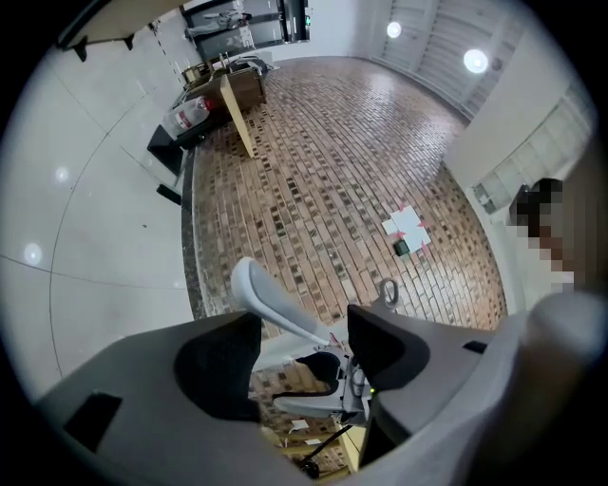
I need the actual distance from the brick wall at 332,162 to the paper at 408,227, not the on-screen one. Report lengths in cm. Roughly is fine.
approximately 71 cm
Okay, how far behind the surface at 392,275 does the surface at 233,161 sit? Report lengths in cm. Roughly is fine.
approximately 31 cm
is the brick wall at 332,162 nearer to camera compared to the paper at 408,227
nope
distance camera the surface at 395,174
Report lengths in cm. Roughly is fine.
approximately 95 cm
